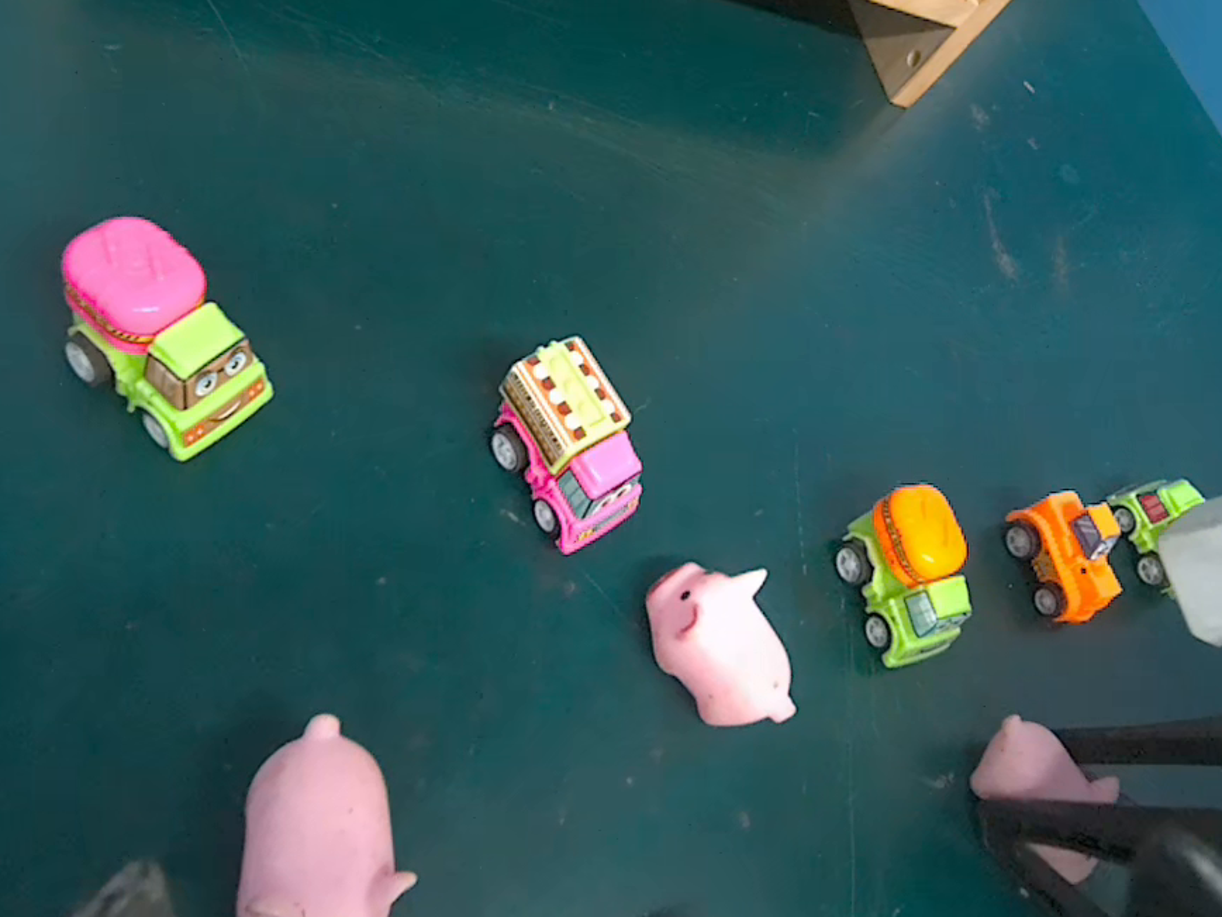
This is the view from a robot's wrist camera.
Prompt: A vertical line starts at the photo's centre and slides sideways. To cross the pink pig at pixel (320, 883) before reaching a side edge, which way should it slide, left or right?
Response: Left

Prompt: Were the pink pig swapped with the pink truck, would the pink pig move toward the right side of the frame?
Response: Yes

Prompt: In pixel coordinates with the origin at the top-left and y increasing downward, which has the smaller y value: the pink pig or the pink truck?
Response: The pink truck

